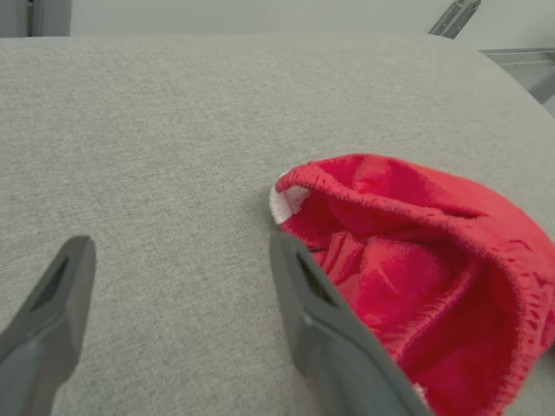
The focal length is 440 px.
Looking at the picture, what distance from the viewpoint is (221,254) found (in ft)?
0.725

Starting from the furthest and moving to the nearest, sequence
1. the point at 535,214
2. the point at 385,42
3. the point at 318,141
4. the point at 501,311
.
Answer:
the point at 385,42 → the point at 535,214 → the point at 318,141 → the point at 501,311

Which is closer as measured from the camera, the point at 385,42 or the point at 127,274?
the point at 127,274

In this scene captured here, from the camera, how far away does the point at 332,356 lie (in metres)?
0.076

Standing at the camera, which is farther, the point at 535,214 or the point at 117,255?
the point at 535,214

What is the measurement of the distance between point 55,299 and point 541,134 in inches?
20.39

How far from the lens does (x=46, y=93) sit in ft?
0.778

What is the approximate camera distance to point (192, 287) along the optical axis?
20.3 cm

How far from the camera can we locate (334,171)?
9.05 inches

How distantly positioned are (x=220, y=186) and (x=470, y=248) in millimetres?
125

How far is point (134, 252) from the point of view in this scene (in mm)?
199

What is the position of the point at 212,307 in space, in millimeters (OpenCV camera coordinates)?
(-30, 46, 202)

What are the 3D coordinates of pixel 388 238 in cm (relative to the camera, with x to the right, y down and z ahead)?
(4.6, 1.3, 20.1)

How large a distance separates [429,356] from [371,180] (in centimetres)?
8.4

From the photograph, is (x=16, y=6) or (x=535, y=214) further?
(x=16, y=6)

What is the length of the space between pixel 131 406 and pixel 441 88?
413 mm

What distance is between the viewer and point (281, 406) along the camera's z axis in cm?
19.3

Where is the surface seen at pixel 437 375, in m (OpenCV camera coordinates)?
(0.058, 0.062, 0.179)

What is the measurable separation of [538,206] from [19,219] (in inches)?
15.01

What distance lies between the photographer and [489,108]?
47.4cm

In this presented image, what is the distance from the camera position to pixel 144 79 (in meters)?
0.282

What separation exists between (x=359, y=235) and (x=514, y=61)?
1586 millimetres

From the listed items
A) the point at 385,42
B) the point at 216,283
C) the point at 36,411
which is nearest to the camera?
the point at 36,411
